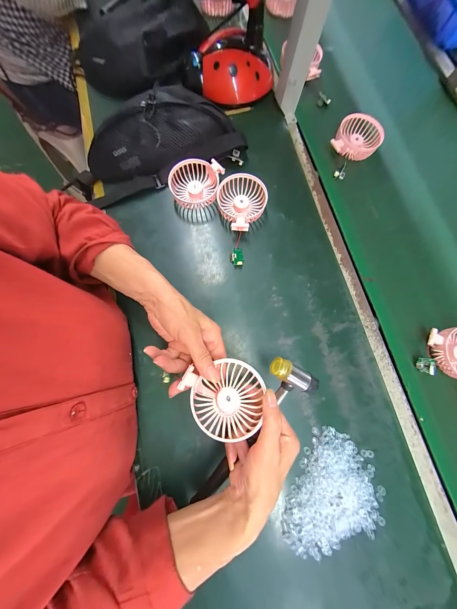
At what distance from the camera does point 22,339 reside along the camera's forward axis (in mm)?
177

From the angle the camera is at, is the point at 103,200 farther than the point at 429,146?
No

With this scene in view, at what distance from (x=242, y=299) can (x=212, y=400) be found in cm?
17.0

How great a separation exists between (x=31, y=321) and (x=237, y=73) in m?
0.560

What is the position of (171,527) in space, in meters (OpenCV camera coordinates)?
(-0.064, 0.250, 0.229)

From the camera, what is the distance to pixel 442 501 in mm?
304

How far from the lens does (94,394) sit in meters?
0.226

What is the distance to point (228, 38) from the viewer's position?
0.404 metres

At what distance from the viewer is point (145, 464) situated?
30.3cm

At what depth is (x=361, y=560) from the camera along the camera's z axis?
28.9 centimetres

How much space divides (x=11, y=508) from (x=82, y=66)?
0.737 metres

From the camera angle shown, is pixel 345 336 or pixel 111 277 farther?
pixel 345 336

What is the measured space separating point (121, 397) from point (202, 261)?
24.5cm

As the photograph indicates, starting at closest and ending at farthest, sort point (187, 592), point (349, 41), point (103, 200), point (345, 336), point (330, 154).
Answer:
1. point (187, 592)
2. point (345, 336)
3. point (103, 200)
4. point (330, 154)
5. point (349, 41)

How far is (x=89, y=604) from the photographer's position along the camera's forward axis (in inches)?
7.24

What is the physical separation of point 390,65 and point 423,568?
1.016 metres

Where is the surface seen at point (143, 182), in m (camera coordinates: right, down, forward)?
(-0.161, -0.232, 0.387)

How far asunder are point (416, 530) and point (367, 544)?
0.241ft

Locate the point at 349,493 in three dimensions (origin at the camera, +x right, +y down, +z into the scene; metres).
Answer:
(0.173, 0.271, 0.292)

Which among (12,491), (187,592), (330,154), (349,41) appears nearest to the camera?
(12,491)

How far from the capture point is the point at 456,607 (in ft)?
0.904

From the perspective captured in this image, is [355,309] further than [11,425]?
Yes

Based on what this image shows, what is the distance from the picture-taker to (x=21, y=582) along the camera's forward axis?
0.162m
